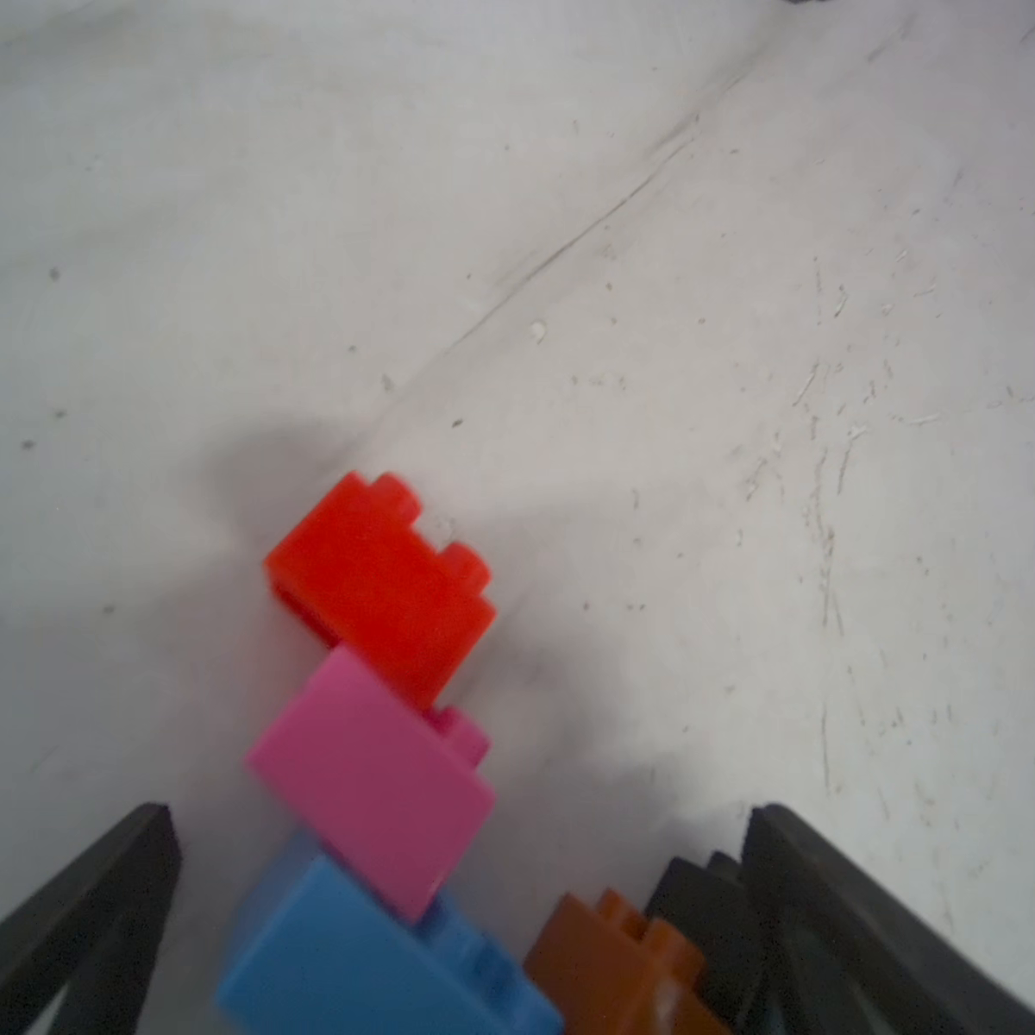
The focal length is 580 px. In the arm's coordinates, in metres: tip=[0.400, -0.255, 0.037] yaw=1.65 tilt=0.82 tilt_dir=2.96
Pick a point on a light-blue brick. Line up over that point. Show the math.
Light-blue brick: pixel (372, 957)
Where the gripper would land: (467, 838)
Gap right in the picture: about -0.017 m
Gap up in the picture: about -0.010 m
Picture right, in the arm's axes = (cos(yaw), sin(yaw)) = (cos(1.65), sin(1.65)) = (-0.079, 0.997)
Picture up, in the arm's axes = (-sin(yaw), cos(yaw)) = (-0.997, -0.079)
Move = gap right * picture right + gap up * picture up = -0.017 * (-0.079, 0.997) + (-0.010) * (-0.997, -0.079) = (0.011, -0.016) m
New position = tip + move = (0.400, -0.255) + (0.011, -0.016) = (0.411, -0.271) m
Length of the move = sqrt(0.011^2 + (-0.016)^2) = 0.019 m
Lined up before moving (within 0.02 m)? 0.019 < 0.02, so yes
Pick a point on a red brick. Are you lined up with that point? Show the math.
Red brick: pixel (385, 587)
Where the gripper would land: (467, 838)
Gap right in the picture: about -0.016 m
Gap up in the picture: about 0.036 m
Picture right, in the arm's axes = (cos(yaw), sin(yaw)) = (cos(1.65), sin(1.65)) = (-0.079, 0.997)
Picture up, in the arm's axes = (-sin(yaw), cos(yaw)) = (-0.997, -0.079)
Move = gap right * picture right + gap up * picture up = -0.016 * (-0.079, 0.997) + 0.036 * (-0.997, -0.079) = (-0.035, -0.019) m
New position = tip + move = (0.400, -0.255) + (-0.035, -0.019) = (0.365, -0.274) m
Length of the move = sqrt((-0.035)^2 + (-0.019)^2) = 0.040 m
Lined up (within 0.02 m)? 0.040 >= 0.02, so no
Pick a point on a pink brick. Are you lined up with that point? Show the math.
Pink brick: pixel (372, 780)
Where the gripper would land: (467, 838)
Gap right in the picture: about -0.017 m
Gap up in the picture: about 0.010 m
Picture right, in the arm's axes = (cos(yaw), sin(yaw)) = (cos(1.65), sin(1.65)) = (-0.079, 0.997)
Picture up, in the arm's axes = (-sin(yaw), cos(yaw)) = (-0.997, -0.079)
Move = gap right * picture right + gap up * picture up = -0.017 * (-0.079, 0.997) + 0.010 * (-0.997, -0.079) = (-0.009, -0.018) m
New position = tip + move = (0.400, -0.255) + (-0.009, -0.018) = (0.391, -0.273) m
Length of the move = sqrt((-0.009)^2 + (-0.018)^2) = 0.02012 m
Lined up (within 0.02 m)? 0.02012 >= 0.02, so no
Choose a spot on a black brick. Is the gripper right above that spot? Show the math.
Black brick: pixel (697, 913)
Where the gripper would land: (467, 838)
Gap right in the picture: about 0.047 m
Gap up in the picture: about -0.015 m
Picture right, in the arm's axes = (cos(yaw), sin(yaw)) = (cos(1.65), sin(1.65)) = (-0.079, 0.997)
Picture up, in the arm's axes = (-sin(yaw), cos(yaw)) = (-0.997, -0.079)
Move = gap right * picture right + gap up * picture up = 0.047 * (-0.079, 0.997) + (-0.015) * (-0.997, -0.079) = (0.011, 0.048) m
New position = tip + move = (0.400, -0.255) + (0.011, 0.048) = (0.411, -0.207) m
Length of the move = sqrt(0.011^2 + 0.048^2) = 0.049 m
Lined up (within 0.02 m)? 0.049 >= 0.02, so no
